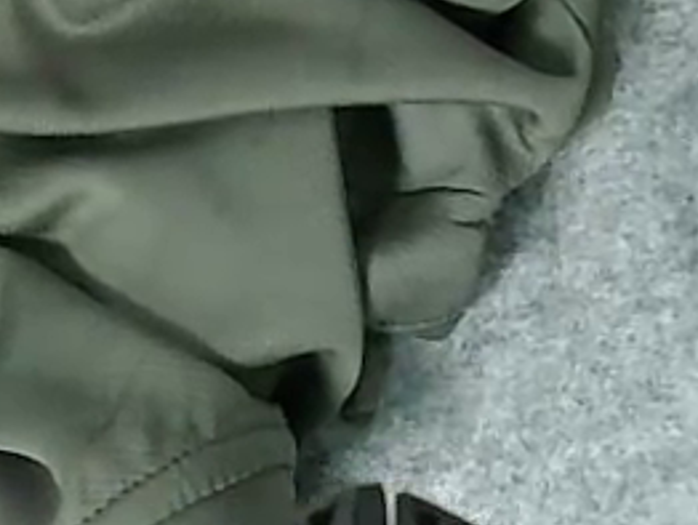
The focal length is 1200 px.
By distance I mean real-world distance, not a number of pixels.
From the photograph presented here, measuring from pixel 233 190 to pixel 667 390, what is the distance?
0.299 feet

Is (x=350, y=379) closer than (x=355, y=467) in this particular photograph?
Yes

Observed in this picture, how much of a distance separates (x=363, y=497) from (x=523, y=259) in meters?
0.116

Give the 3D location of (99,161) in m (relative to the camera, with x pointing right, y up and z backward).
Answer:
(-0.042, 0.017, -0.211)

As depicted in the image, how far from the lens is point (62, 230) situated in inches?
8.51

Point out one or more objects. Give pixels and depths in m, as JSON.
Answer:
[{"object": "olive shirt", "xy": [142, 102], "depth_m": 0.207}]

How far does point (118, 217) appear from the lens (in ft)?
0.689

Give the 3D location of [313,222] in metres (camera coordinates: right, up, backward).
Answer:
(-0.006, 0.007, -0.206)

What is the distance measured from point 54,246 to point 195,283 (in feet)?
0.096

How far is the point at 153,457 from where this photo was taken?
19.2 centimetres

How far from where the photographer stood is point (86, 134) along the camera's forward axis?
212 millimetres

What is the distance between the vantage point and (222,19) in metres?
0.208

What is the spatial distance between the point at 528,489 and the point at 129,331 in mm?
88

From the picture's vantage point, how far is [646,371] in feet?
0.750

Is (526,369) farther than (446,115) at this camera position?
Yes

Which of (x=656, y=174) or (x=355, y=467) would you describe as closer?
(x=656, y=174)

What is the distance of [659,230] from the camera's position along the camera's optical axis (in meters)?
0.228

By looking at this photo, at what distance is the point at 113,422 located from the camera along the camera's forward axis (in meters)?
0.195
